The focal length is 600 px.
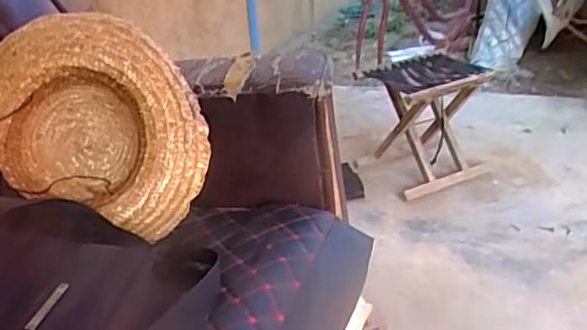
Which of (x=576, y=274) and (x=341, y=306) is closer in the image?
(x=341, y=306)

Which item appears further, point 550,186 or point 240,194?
point 550,186

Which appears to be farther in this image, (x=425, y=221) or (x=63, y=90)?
(x=425, y=221)

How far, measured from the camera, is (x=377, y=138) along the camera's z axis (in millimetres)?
1988

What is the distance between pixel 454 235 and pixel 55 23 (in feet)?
3.28

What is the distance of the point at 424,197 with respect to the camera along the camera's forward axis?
1.60 m

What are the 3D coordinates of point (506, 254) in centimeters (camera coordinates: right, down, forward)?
(47.9, 20.1, 136.0)

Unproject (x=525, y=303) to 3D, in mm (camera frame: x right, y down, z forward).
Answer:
(468, 279, 1221)

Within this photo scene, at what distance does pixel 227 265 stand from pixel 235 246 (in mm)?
41

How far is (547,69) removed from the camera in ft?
8.76

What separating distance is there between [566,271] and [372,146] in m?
0.84

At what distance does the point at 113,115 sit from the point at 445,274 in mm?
783

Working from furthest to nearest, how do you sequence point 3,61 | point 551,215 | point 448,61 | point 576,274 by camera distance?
1. point 448,61
2. point 551,215
3. point 576,274
4. point 3,61

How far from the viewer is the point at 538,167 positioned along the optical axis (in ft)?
5.46

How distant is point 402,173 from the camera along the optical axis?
1710mm

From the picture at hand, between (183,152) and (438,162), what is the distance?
1002mm

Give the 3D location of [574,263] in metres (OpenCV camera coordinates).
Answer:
(0.609, 0.214, 1.310)

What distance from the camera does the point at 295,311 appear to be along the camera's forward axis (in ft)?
2.44

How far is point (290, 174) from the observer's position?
0.96m

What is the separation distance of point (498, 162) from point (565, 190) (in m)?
0.19

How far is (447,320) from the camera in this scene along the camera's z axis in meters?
1.19

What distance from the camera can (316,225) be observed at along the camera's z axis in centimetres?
88.1

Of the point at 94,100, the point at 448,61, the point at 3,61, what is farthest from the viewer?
the point at 448,61
